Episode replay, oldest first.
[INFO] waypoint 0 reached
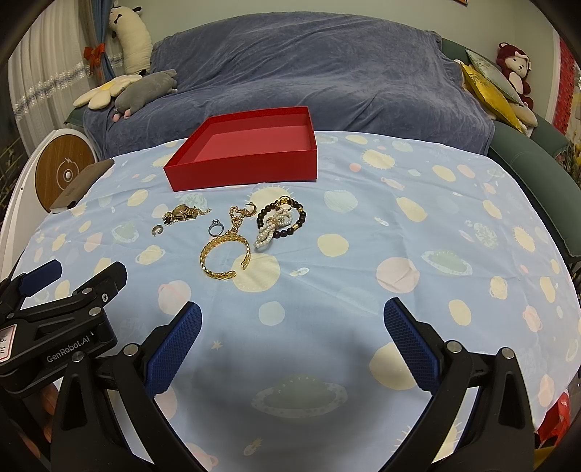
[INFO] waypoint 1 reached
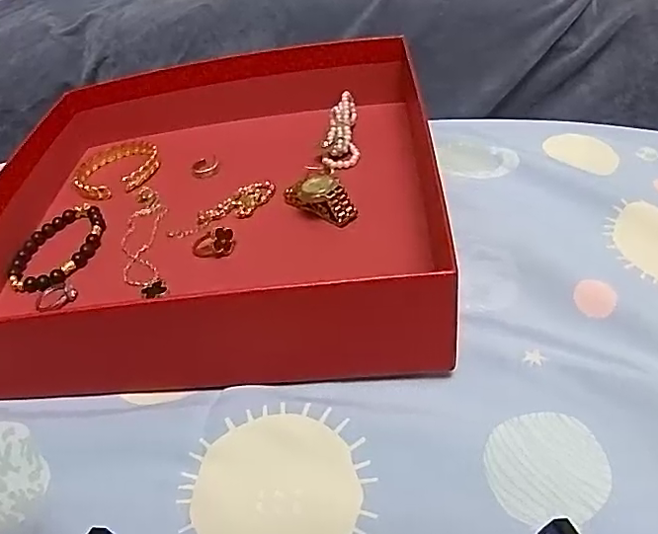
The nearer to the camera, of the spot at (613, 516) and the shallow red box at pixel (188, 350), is the spot at (613, 516).
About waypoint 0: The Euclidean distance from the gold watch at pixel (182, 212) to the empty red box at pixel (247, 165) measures 11.5 centimeters.
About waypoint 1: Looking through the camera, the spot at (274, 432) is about 21.6 centimeters away.
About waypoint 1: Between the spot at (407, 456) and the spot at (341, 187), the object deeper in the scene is the spot at (341, 187).
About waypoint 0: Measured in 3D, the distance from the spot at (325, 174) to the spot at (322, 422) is 32.5 centimeters.
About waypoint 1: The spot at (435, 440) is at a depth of 20.7 centimeters.
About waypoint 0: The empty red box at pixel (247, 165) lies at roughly 30.6 centimeters from the camera.
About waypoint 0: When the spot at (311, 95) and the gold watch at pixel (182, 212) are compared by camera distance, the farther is the spot at (311, 95).
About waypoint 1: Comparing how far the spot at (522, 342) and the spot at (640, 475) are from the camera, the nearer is the spot at (640, 475).
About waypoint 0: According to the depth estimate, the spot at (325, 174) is 34.2 centimeters from the camera.
